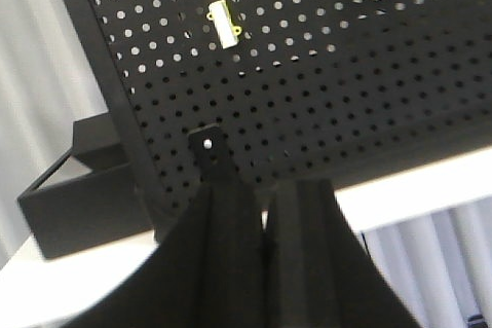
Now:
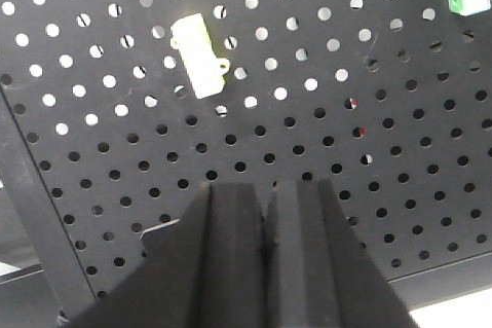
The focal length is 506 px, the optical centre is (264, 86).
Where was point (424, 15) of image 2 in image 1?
[354, 0]
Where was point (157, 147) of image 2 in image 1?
[198, 80]
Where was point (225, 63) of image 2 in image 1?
[238, 28]
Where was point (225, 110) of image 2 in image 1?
[239, 57]
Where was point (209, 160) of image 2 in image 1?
[228, 88]
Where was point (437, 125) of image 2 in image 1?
[365, 67]
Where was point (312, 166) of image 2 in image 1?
[291, 91]
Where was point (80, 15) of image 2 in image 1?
[154, 0]
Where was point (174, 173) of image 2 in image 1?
[207, 96]
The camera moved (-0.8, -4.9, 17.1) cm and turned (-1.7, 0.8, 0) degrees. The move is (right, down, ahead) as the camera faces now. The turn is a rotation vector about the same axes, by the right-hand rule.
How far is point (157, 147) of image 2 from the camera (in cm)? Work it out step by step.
Same point in image 1: (198, 80)
Lens distortion: small
Without the rotation = (198, 80) rotated by (1.7, -0.8, 0) degrees = (191, 65)
Parallax in y = 65 - 147 = -82 px
Pixels from centre = 65 - 86 = -21 px
Depth = (focal length * move down - pixels from centre * move ahead) / parallax = (506 * (-4.9) - (-21) * 17.1) / (-82) = (-2479.4 - (-359.1)) / (-82) = -2120.3 / (-82) = 25.9 cm
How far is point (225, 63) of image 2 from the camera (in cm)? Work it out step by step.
Same point in image 1: (238, 28)
Lens distortion: small
Without the rotation = (238, 28) rotated by (1.7, -0.8, 0) degrees = (231, 13)
Parallax in y = 13 - 63 = -50 px
Pixels from centre = 13 - 86 = -73 px
Depth = (focal length * move down - pixels from centre * move ahead) / parallax = (506 * (-4.9) - (-73) * 17.1) / (-50) = (-2479.4 - (-1248.3)) / (-50) = -1231.1 / (-50) = 24.6 cm
